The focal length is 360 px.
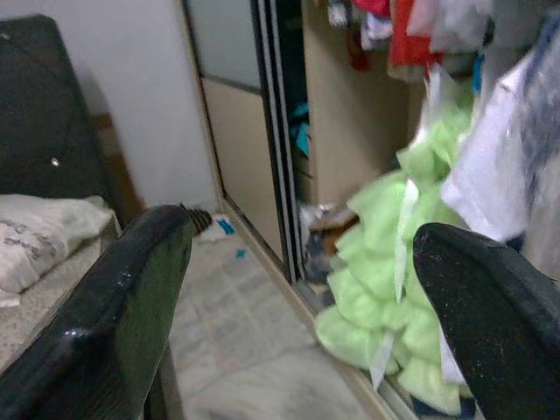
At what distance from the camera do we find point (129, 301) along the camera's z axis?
0.203 feet

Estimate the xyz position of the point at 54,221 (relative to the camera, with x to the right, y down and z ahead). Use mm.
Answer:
(-558, 29, 861)

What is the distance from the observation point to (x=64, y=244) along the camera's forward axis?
863mm

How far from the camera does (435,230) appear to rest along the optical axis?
9.4cm

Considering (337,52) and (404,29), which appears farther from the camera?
(337,52)

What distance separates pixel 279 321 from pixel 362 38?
82.0 cm

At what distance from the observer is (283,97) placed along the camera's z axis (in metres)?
0.89

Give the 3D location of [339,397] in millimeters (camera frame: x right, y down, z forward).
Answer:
(137, 467, 881)

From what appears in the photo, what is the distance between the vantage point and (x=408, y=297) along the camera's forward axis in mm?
636

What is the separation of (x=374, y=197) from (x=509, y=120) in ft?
1.04

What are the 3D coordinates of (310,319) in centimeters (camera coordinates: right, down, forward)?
(7.8, 32.5, 105.3)

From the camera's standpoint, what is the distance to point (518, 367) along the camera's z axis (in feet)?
0.21

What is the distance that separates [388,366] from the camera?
2.356 ft

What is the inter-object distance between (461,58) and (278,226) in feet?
2.19

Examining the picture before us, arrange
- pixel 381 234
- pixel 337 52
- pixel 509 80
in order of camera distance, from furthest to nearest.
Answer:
pixel 337 52, pixel 381 234, pixel 509 80

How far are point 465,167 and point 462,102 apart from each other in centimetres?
17.2

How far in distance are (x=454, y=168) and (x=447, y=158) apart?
10.3cm

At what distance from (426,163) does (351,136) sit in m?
0.44

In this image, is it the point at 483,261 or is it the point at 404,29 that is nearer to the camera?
the point at 483,261

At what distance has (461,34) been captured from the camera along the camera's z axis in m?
0.46

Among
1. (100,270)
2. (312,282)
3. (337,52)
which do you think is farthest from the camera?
(312,282)

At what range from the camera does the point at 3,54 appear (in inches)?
38.16

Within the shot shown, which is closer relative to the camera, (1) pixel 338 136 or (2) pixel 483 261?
(2) pixel 483 261
